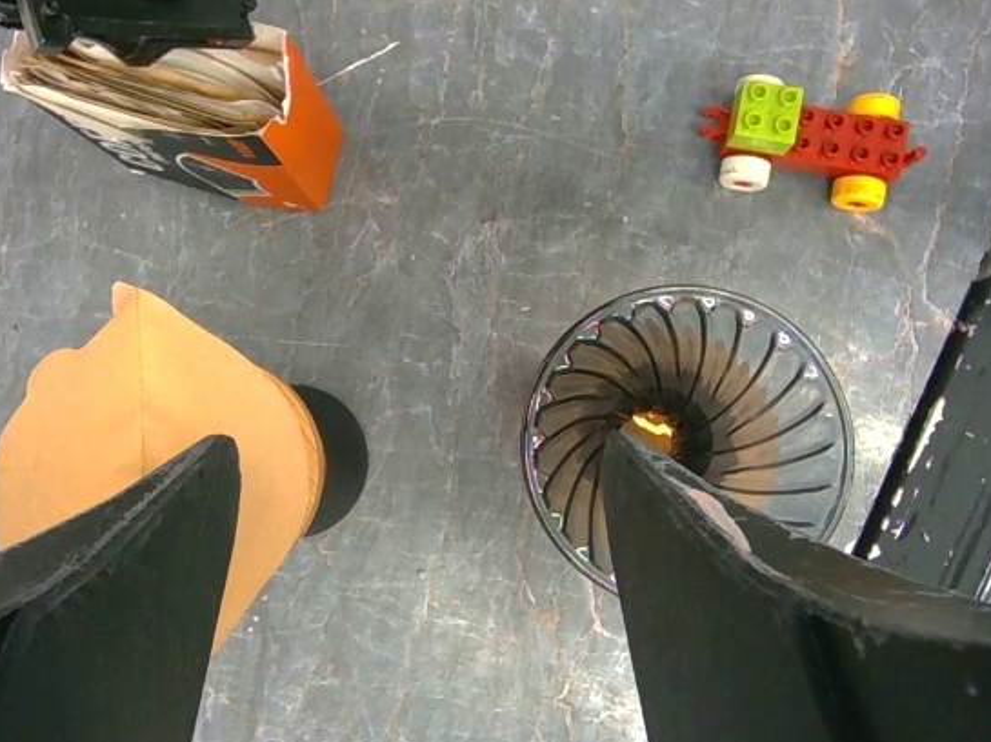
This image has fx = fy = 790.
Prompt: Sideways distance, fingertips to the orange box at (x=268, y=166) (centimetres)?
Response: left: 7.7 cm

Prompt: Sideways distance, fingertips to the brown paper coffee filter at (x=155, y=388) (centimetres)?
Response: left: 9.3 cm

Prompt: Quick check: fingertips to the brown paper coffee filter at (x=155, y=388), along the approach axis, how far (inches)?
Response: 3.4 in

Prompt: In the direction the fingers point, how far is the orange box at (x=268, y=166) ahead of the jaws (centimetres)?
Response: 24.5 cm

